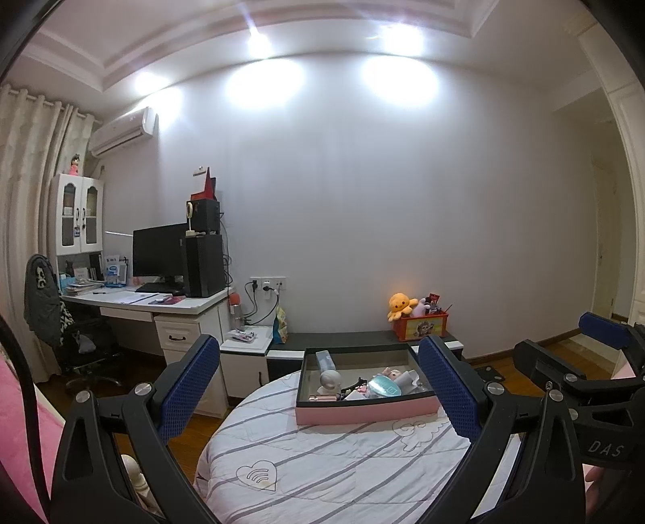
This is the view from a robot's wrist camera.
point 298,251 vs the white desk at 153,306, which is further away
point 298,251
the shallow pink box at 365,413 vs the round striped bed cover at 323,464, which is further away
shallow pink box
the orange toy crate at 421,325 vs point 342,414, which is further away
orange toy crate at 421,325
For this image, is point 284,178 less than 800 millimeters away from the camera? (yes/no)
No
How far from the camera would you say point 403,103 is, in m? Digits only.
1.438
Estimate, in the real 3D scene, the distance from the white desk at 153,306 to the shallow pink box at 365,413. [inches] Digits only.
47.1
